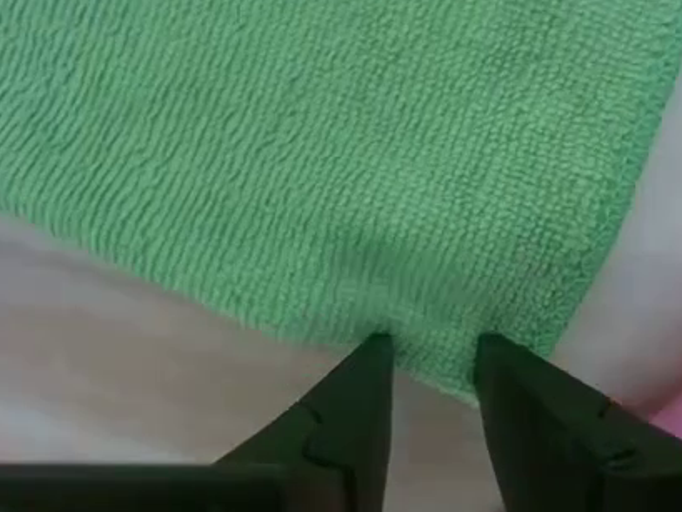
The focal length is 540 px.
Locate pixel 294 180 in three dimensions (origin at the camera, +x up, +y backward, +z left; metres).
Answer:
(0.015, -0.110, 0.009)

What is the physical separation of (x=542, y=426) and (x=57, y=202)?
103 mm

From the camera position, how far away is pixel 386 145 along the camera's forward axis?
0.351ft

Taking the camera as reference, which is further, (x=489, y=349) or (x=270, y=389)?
(x=270, y=389)

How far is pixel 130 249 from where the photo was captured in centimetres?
11.5

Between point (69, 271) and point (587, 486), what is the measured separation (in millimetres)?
109

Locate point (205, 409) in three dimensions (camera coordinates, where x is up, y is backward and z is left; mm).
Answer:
(-33, -119, 29)

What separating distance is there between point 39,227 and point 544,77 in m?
0.11

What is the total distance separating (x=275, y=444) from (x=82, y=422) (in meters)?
0.08

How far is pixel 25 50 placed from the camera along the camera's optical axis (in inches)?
4.61

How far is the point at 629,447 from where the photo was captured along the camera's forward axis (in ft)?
0.19

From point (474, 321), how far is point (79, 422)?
8.9 centimetres

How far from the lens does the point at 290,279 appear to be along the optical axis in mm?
111

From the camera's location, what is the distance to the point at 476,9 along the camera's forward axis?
10.4cm

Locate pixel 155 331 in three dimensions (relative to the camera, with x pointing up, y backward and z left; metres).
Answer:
(-0.016, -0.119, 0.039)

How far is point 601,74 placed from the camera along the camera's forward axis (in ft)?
0.33

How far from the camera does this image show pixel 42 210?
4.62 inches

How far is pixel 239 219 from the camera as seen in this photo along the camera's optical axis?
4.40 inches

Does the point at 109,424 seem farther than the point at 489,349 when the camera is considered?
Yes
